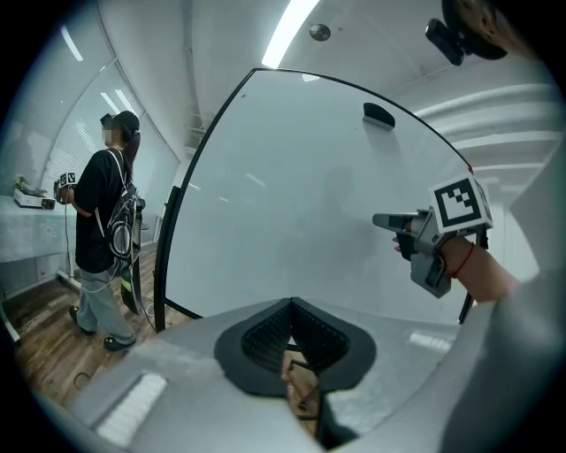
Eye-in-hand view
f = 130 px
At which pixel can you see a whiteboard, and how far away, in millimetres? (292, 195), 300 mm
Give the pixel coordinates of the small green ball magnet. The camera can't see the small green ball magnet from here.
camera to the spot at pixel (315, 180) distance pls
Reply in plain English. Roughly 303 mm from the viewpoint.
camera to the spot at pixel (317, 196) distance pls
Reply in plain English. It's about 299 mm away.
